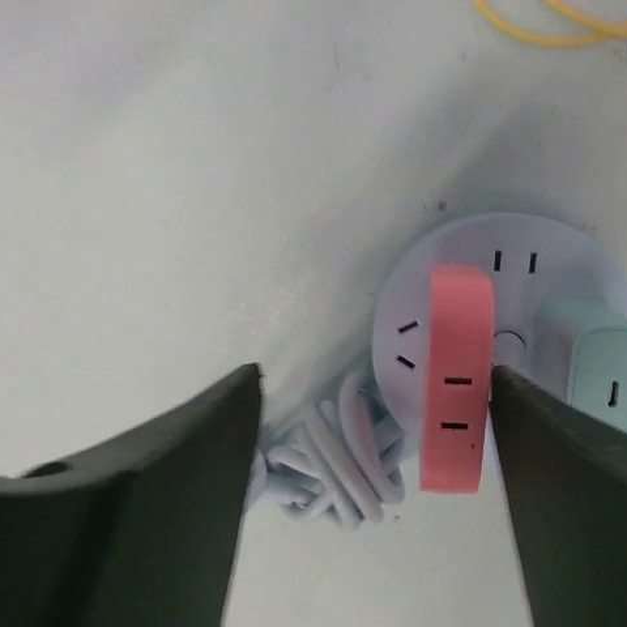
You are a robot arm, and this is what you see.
Question: To drag the mint charger near (x=602, y=372) away from the round blue socket hub near (x=459, y=241), should I pull it rightward in the picture?
Answer: Yes

Question: To have a horizontal scan of the image reach the round blue socket hub near (x=459, y=241) before the mint charger near (x=602, y=372), should it begin at the left or right edge?
Answer: Left

Question: Does moving the pink plug near (x=455, y=379) to the image centre require increasing its x-coordinate?
Answer: No

